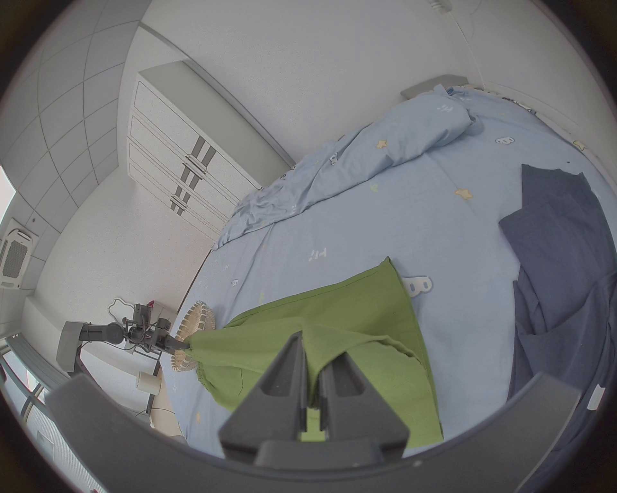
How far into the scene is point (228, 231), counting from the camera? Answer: 101.7 cm.
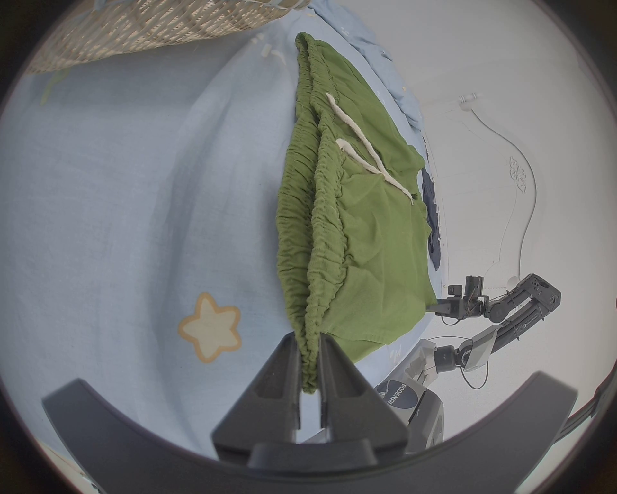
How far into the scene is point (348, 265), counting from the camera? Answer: 11.4 cm.
